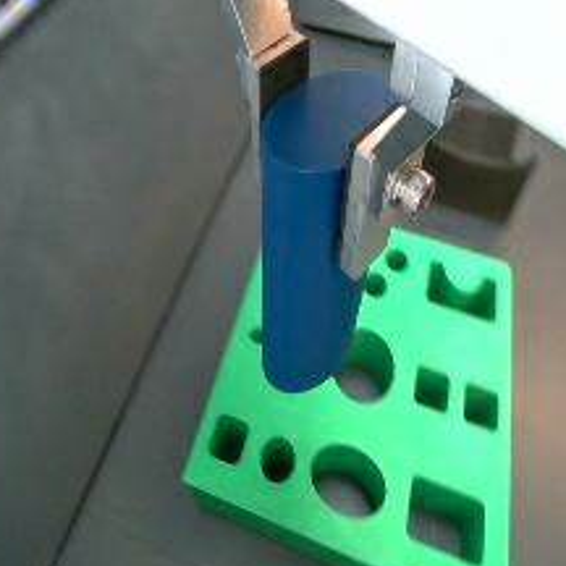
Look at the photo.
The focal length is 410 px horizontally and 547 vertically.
**Please determine how far apart pixel 294,166 and pixel 352,355 are. (in cm)**
About 27.6 cm.

**How much distance separates the camera from pixel 195,433 (cm)?**
About 36.7 cm.

**What's the depth of pixel 357,410 in this frame (cm)?**
About 32.1 cm.

**Please report the distance between the lens and pixel 294,166. (in cm)**
About 12.4 cm.

**Distance of pixel 281,467 relative to pixel 271,360 (cm)?**
About 17.8 cm.

